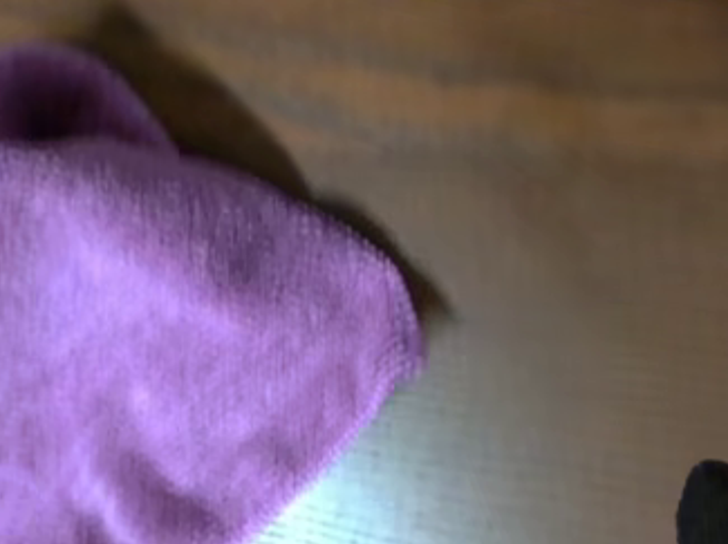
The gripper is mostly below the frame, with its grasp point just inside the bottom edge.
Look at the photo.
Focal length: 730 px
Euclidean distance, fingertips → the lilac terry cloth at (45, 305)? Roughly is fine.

0.14 meters

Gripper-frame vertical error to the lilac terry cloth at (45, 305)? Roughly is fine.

down 0.03 meters

